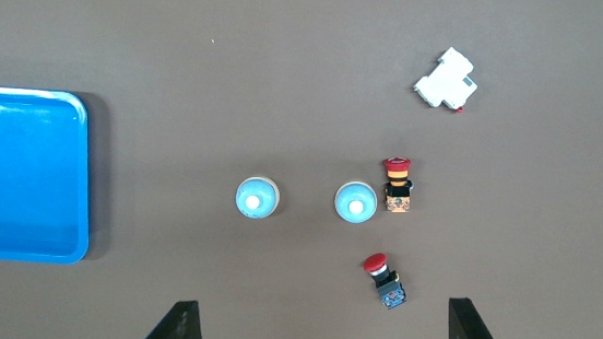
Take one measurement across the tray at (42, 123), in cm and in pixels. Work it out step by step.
Real size ≈ 26.0 cm
Edge pixels: (44, 91), (44, 261)
Size in pixels = 261 - 91 = 170 px
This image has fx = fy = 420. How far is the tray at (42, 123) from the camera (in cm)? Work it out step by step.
Depth = focal length × real size / size in pixels = 420 × 26.0 / 170 = 64.2 cm
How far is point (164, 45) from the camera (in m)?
0.63
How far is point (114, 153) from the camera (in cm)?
65.1
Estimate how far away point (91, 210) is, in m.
0.66
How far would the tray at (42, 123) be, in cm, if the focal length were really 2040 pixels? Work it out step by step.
Depth = focal length × real size / size in pixels = 2040 × 26.0 / 170 = 312.0 cm
